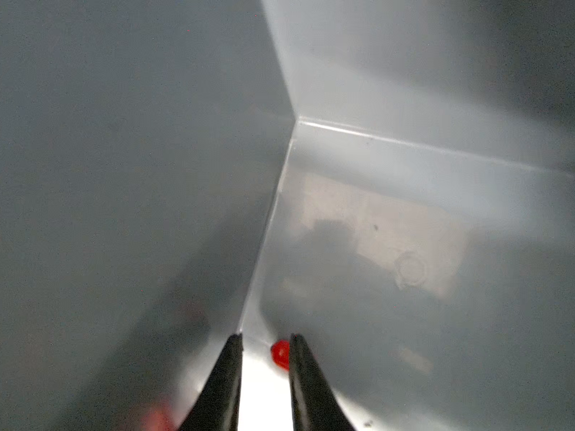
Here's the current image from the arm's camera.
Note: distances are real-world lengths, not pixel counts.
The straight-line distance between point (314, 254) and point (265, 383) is 2.3 inches.
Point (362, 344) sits 4.1 inches from the camera.
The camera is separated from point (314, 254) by 4.4 inches.
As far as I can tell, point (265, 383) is 4.3 inches from the camera.
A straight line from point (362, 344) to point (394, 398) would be 0.8 inches long.
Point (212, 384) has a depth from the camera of 2.7 inches.
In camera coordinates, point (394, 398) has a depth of 4.0 inches.
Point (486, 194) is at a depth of 4.0 inches.
